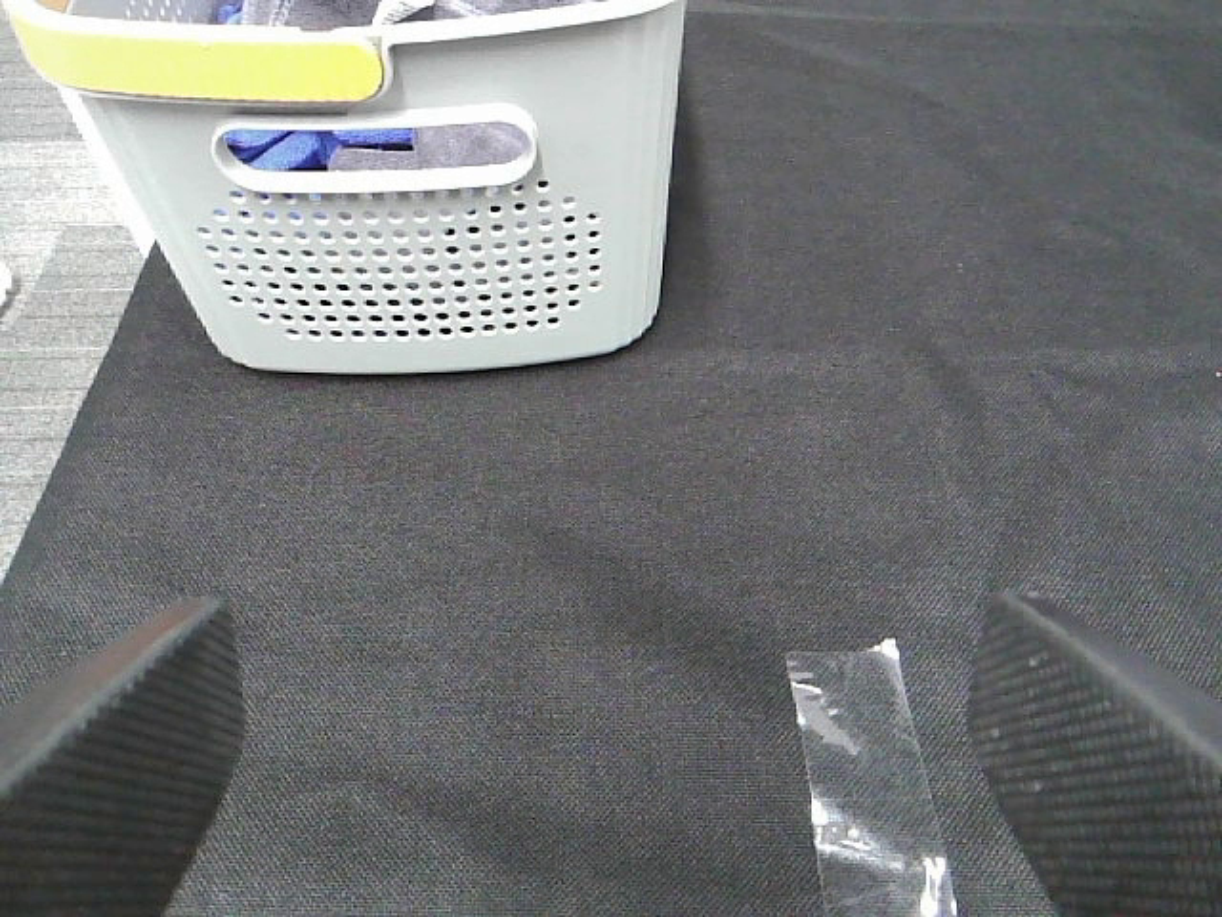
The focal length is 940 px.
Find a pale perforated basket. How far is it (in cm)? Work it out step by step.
Position in the image: (422, 268)
Edges: (125, 187), (669, 187)
Span in the image = 669 - 125 = 544 px
Real span ~ 22.2 cm
Depth = focal length * real span / span in the image = 940 * 22.2 / 544 = 38.4 cm
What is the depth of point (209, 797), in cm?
11.1
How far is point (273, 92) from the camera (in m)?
0.330
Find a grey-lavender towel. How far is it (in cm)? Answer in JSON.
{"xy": [453, 144], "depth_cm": 36.6}
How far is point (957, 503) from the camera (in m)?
0.418
